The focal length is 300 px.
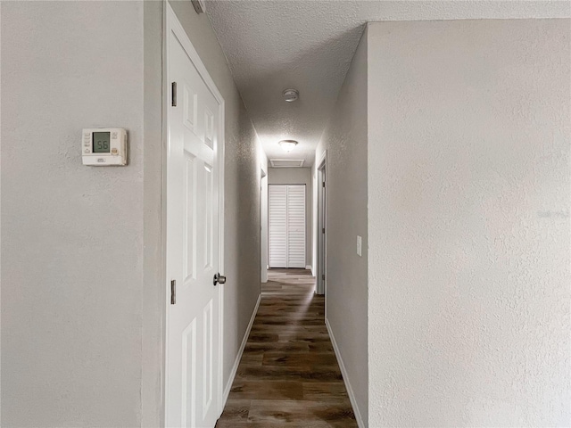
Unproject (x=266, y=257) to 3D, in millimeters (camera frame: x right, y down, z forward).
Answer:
(-341, 769, 5363)

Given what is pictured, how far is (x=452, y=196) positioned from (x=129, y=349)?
1.56 metres

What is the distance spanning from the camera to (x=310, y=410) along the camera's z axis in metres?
1.90

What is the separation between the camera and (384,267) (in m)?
1.56

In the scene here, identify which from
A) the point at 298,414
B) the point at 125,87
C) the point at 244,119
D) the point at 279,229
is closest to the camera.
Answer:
the point at 125,87

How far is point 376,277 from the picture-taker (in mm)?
1564

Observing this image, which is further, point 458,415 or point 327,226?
point 327,226

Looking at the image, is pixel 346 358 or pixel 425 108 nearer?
pixel 425 108

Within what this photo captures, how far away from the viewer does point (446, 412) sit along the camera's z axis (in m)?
1.54

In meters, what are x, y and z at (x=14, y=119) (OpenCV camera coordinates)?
(-0.83, -0.29, 0.92)

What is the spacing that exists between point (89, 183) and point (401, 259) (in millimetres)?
1395

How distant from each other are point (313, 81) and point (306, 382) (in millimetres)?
2265

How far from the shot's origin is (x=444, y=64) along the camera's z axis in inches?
61.3

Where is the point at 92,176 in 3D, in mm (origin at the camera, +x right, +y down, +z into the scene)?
(-585, -112, 913)

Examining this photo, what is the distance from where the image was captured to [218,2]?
1.45 meters

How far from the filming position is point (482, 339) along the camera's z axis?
1.54m

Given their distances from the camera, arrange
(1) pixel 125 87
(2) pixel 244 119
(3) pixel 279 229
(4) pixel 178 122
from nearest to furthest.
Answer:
(1) pixel 125 87, (4) pixel 178 122, (2) pixel 244 119, (3) pixel 279 229

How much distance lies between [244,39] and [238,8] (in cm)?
28

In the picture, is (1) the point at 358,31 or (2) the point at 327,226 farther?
(2) the point at 327,226

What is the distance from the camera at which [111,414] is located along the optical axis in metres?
0.92

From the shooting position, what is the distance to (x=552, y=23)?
1.54 metres

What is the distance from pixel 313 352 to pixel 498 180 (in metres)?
1.98

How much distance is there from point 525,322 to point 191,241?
1706 millimetres
